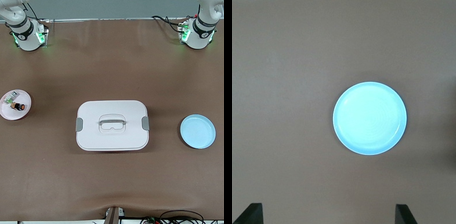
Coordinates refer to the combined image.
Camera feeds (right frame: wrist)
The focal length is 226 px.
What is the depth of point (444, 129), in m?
0.580
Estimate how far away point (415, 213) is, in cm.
61.4
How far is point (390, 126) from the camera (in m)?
0.580
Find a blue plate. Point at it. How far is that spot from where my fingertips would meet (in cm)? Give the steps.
Where the fingertips would meet: at (328, 216), depth ≈ 16.4 cm
Blue plate: at (370, 119), depth ≈ 58.3 cm
Ahead = object depth - fingertip depth = 58.3 - 16.4 = 41.9 cm
Right of the fingertips ≈ 8.3 cm
Down from the fingertips ≈ -9.5 cm
Distance = √(ahead² + right² + down²) = √(41.9² + 8.3² + (-9.5)²) = 43.8 cm
